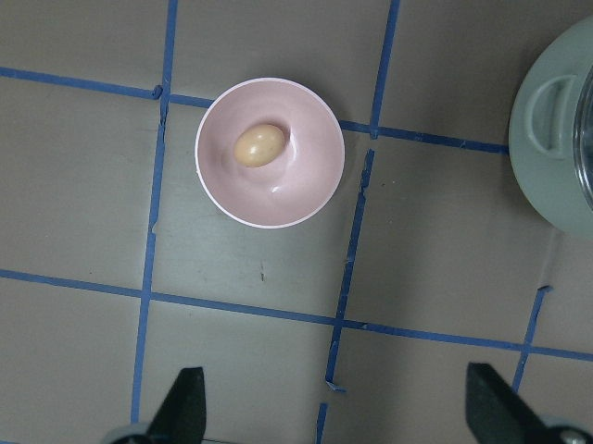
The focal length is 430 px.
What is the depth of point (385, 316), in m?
0.54
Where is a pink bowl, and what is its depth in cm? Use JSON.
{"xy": [276, 194], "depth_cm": 49.3}
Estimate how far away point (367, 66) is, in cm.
47.9
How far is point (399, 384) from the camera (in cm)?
55.2
